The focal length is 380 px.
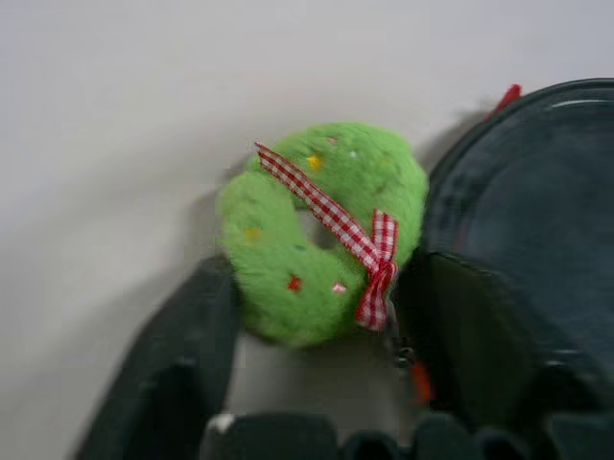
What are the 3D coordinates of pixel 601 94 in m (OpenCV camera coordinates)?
(0.098, -0.046, 0.125)

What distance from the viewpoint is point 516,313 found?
6.8 centimetres

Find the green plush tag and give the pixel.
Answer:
(322, 230)

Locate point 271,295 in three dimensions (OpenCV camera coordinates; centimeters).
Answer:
(-0.8, 1.5, 8.9)

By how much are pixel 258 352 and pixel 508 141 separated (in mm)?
98

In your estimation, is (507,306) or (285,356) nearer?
(507,306)

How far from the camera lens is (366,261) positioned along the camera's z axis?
0.091m

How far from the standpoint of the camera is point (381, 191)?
10.0cm

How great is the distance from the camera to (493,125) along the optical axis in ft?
0.378

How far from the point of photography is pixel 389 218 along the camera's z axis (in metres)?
0.096

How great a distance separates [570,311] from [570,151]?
0.052m

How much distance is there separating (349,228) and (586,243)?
76mm

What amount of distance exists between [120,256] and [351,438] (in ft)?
0.256

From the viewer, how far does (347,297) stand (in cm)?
9.0

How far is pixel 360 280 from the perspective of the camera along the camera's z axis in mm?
91

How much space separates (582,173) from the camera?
0.391 ft

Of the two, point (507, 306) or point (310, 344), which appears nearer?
point (507, 306)
